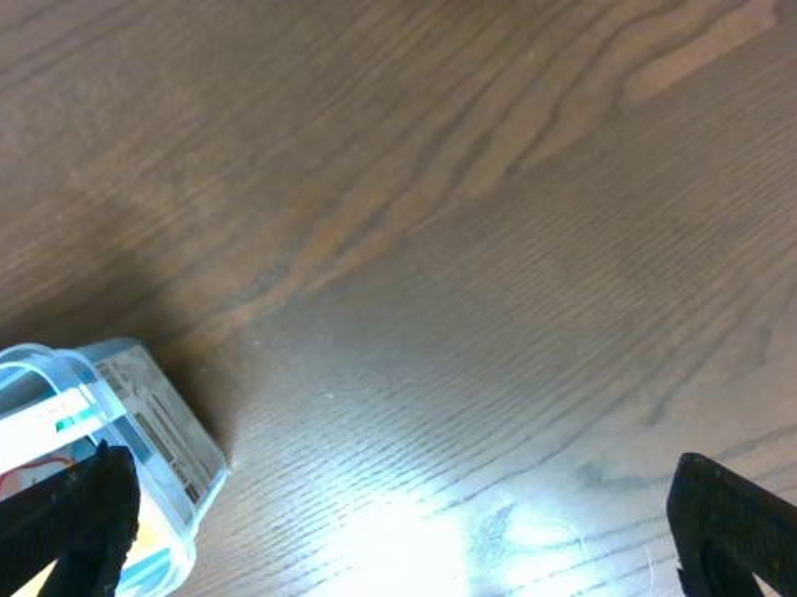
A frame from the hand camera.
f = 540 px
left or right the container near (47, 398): left
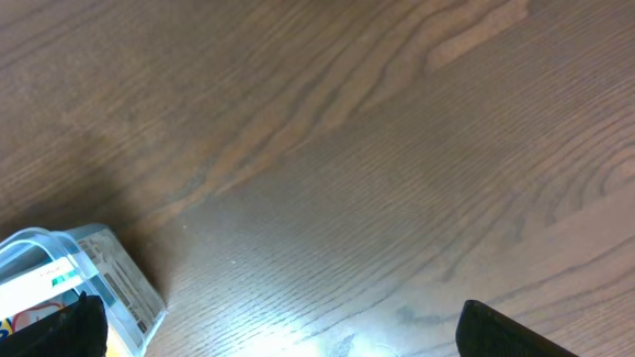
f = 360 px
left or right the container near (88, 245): left
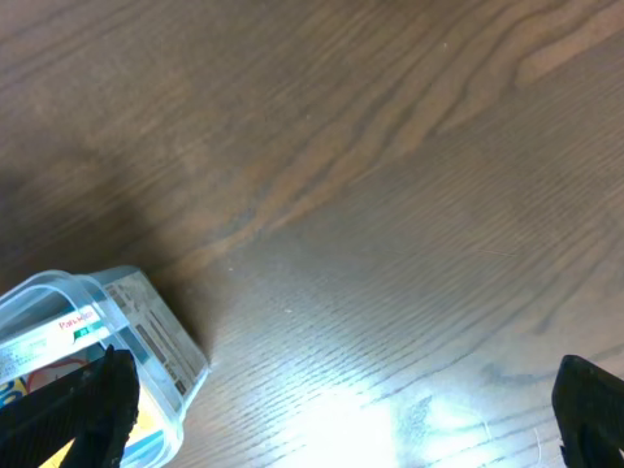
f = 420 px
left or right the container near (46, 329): left
